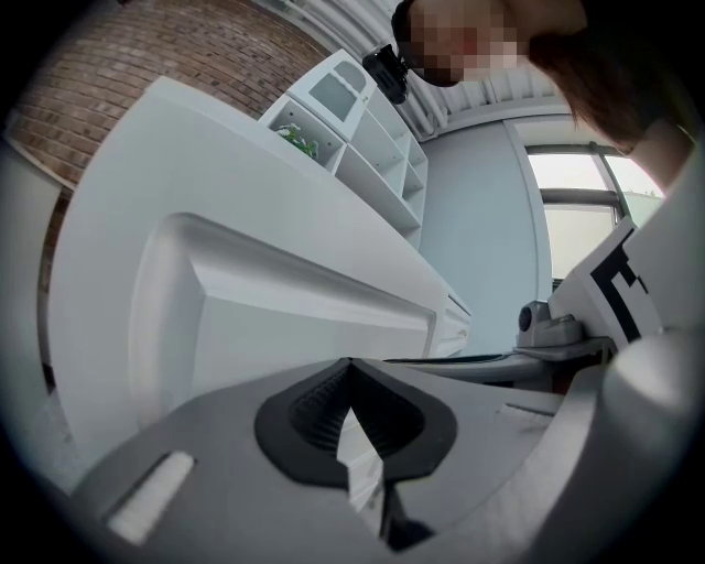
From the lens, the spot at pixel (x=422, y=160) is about 111.8 cm away.
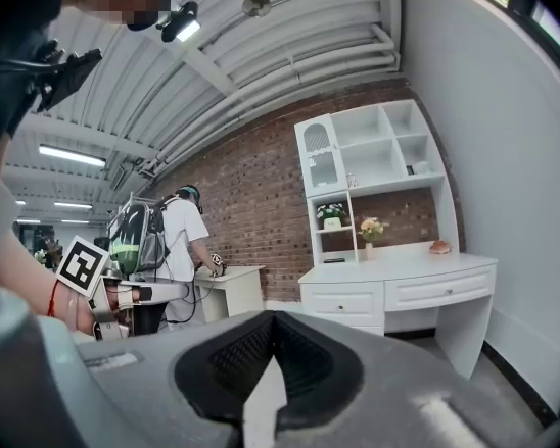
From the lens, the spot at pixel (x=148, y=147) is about 211.6 cm away.
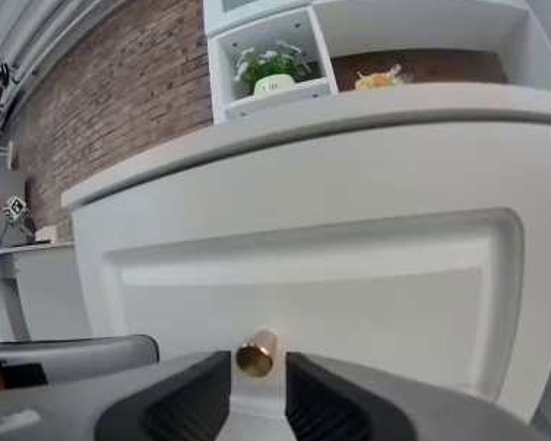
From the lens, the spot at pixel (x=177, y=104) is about 89.9 cm away.
